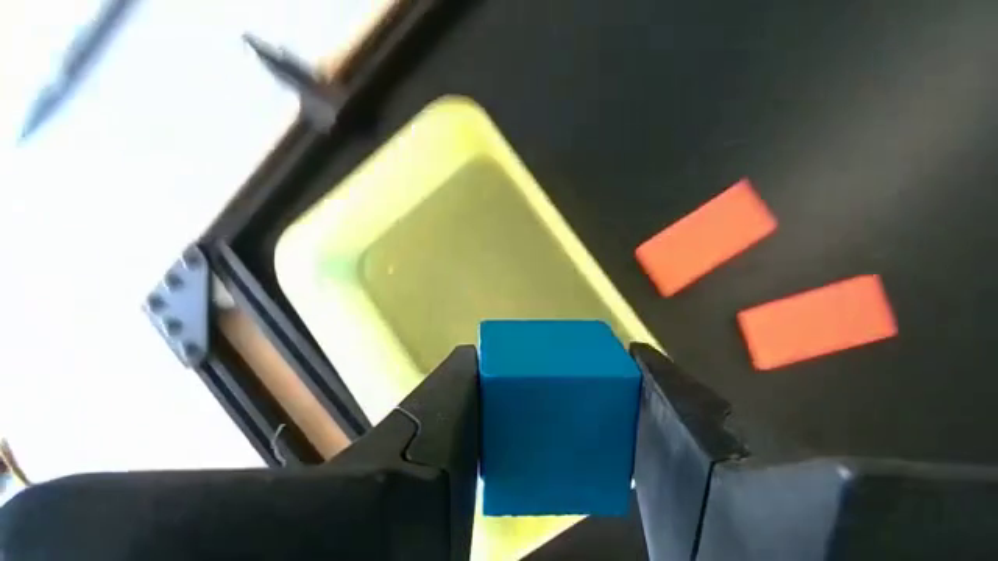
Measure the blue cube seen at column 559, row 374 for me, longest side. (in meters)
~0.038 m

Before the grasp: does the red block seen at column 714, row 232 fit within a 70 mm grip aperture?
yes

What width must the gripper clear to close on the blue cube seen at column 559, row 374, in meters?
~0.027 m

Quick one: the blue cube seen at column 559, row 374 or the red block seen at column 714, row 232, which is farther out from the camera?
the red block

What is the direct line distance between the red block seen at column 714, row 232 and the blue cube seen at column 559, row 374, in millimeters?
~194 mm

